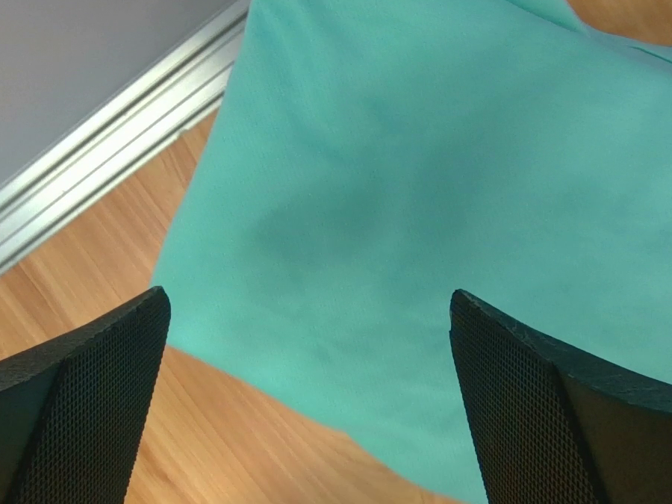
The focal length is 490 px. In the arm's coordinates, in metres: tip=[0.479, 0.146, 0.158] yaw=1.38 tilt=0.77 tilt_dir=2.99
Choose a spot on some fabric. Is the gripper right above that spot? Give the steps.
Fabric: at (464, 144)
Going straight down, the gripper lands at: (315, 266)
Error right in the picture ≈ 0.062 m
Error up in the picture ≈ 0.054 m
Picture right, in the arm's axes = (cos(yaw), sin(yaw)) = (cos(1.38), sin(1.38)) = (0.190, 0.982)
Picture up, in the arm's axes = (-sin(yaw), cos(yaw)) = (-0.982, 0.190)
Move = error right × picture right + error up × picture up = 0.062 × (0.190, 0.982) + 0.054 × (-0.982, 0.190) = (-0.041, 0.071) m
Target = tip + move = (0.479, 0.146) + (-0.041, 0.071) = (0.438, 0.217) m
Distance to move = √((-0.041)² + 0.071²) = 0.082 m
Lined up (within 0.02 m)? 0.082 ≥ 0.02, so no
